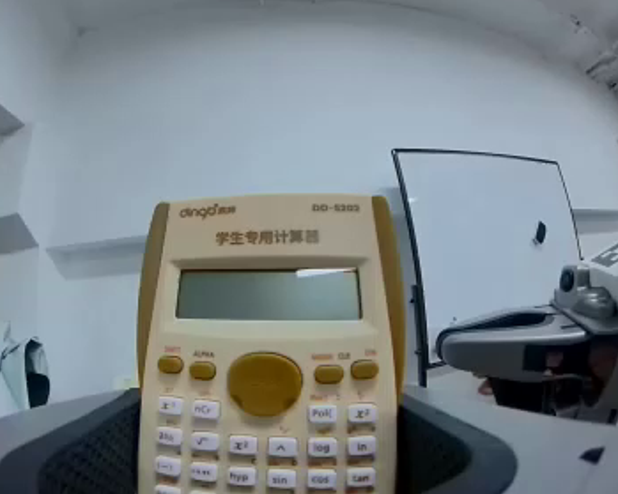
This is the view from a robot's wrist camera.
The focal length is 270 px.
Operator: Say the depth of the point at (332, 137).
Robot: 126 centimetres.
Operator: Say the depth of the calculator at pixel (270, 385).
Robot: 7 centimetres.
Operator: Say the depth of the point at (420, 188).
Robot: 109 centimetres.
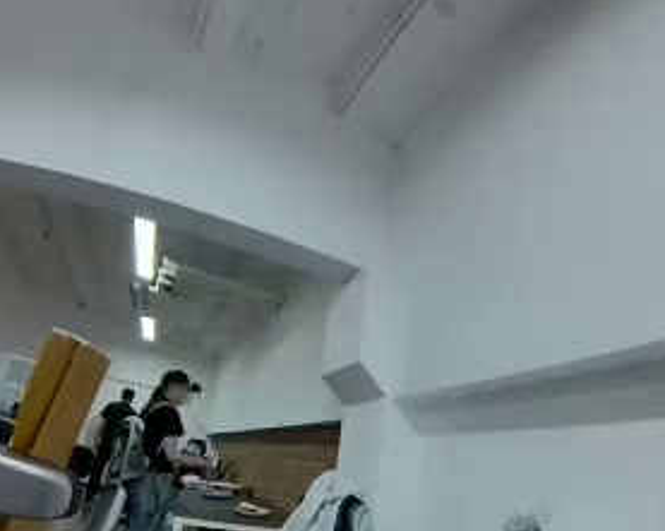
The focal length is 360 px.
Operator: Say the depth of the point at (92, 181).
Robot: 150 centimetres.
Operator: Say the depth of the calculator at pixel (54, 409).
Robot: 14 centimetres.
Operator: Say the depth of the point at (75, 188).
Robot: 155 centimetres.
